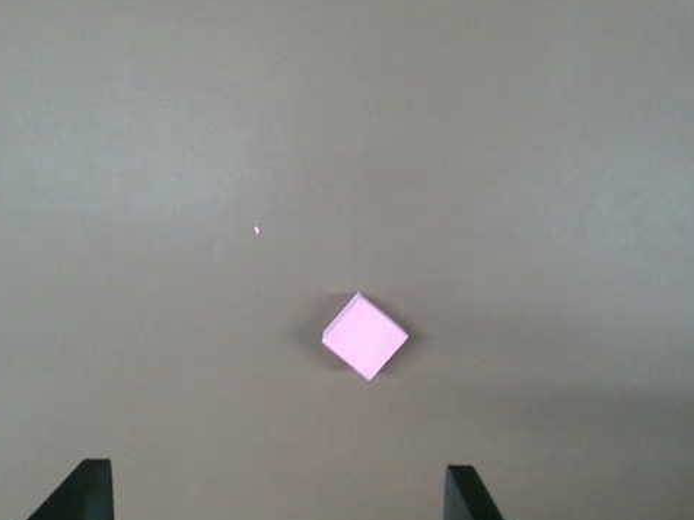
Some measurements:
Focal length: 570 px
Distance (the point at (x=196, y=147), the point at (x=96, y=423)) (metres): 0.330
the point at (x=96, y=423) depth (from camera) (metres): 0.619
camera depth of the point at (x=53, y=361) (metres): 0.614
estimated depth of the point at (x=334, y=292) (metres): 0.618
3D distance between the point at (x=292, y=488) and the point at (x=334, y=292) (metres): 0.230
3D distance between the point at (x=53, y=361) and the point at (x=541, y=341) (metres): 0.545
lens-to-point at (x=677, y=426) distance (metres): 0.636
